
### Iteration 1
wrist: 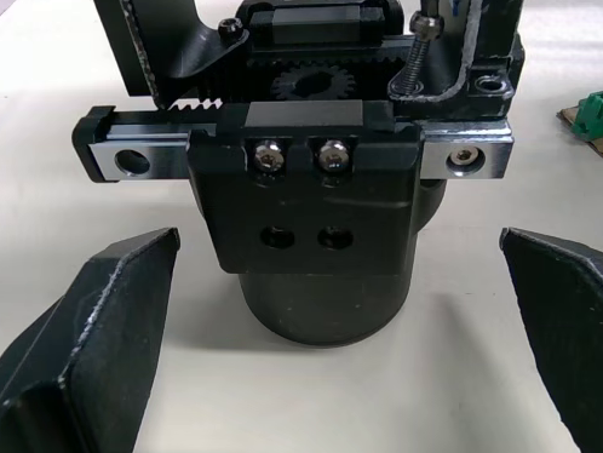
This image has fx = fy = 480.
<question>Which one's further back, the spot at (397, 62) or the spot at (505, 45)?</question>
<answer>The spot at (397, 62).</answer>
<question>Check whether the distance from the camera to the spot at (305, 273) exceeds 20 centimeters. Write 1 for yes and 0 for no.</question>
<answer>0</answer>

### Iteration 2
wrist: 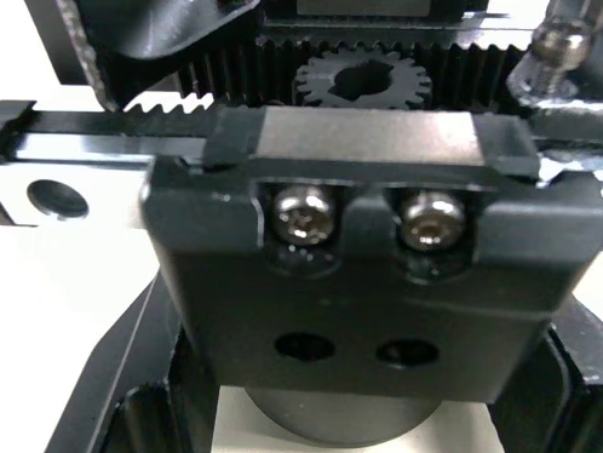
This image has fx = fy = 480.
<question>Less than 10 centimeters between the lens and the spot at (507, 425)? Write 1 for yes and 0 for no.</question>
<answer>1</answer>

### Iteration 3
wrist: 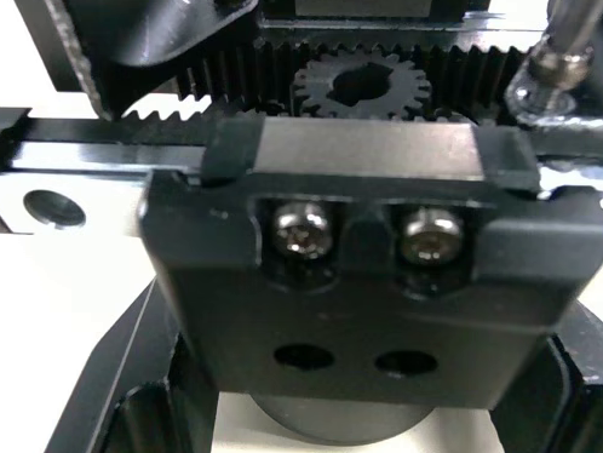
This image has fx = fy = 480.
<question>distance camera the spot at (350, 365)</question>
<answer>5.1 centimeters.</answer>

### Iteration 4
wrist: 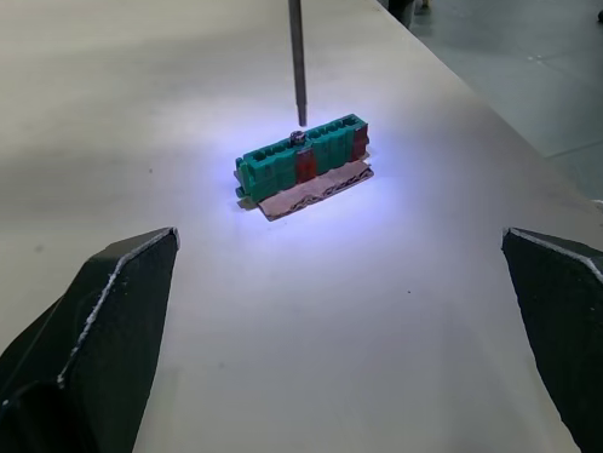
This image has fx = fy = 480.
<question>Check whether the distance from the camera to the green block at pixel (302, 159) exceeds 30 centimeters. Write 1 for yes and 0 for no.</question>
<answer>0</answer>
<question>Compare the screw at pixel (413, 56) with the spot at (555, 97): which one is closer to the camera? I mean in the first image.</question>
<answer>The screw at pixel (413, 56).</answer>
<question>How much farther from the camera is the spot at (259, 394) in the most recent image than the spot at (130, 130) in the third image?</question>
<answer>5.5 centimeters.</answer>
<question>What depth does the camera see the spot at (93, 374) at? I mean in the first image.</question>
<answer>6.3 centimeters.</answer>
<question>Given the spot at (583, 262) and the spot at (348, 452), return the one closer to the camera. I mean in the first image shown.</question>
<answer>The spot at (583, 262).</answer>
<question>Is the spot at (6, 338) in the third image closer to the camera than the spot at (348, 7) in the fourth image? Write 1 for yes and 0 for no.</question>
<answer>1</answer>
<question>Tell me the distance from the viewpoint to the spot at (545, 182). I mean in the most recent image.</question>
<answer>15.6 centimeters.</answer>
